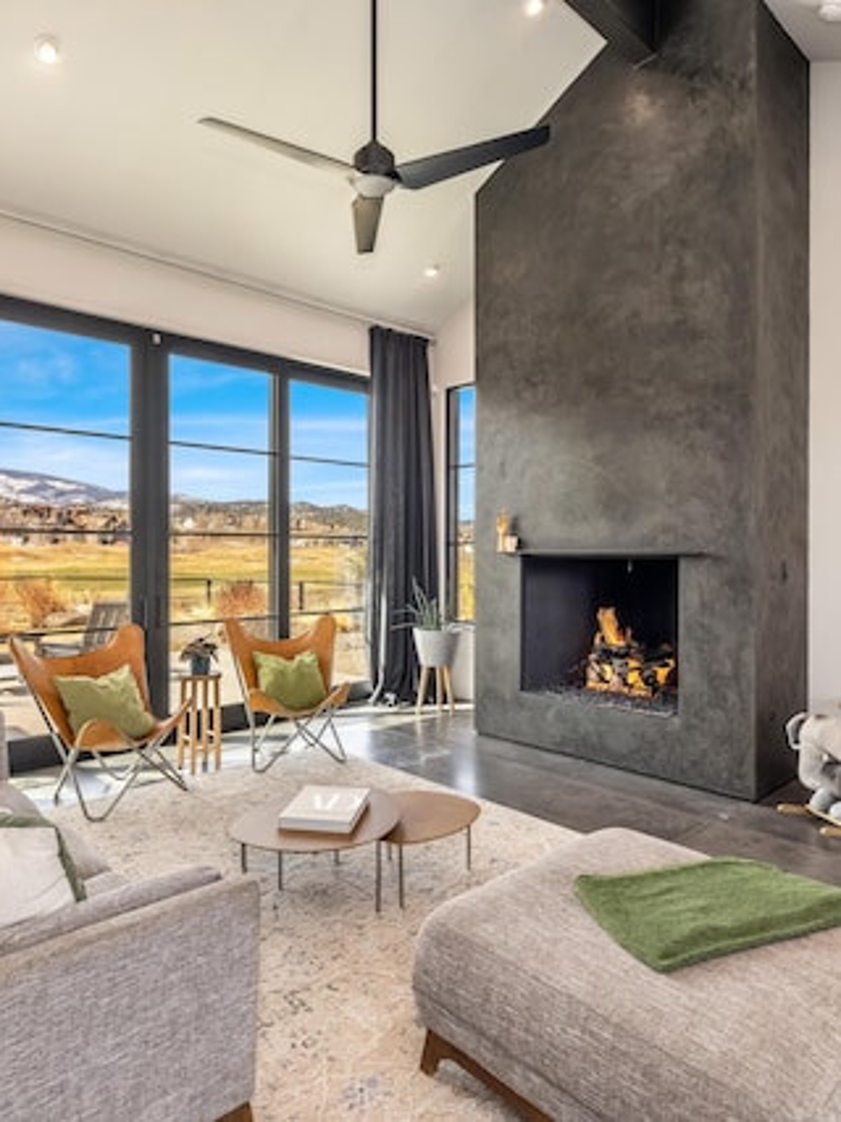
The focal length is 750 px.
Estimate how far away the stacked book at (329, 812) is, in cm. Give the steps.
Endpoints: (283, 808), (363, 814)
True size ≈ 29.0 cm
Apparent size = √((363 − 283)² + (814 − 808)²) = 80 px
Depth = focal length × true size ÷ apparent size = 750 × 29.0 ÷ 80 = 271.9 cm
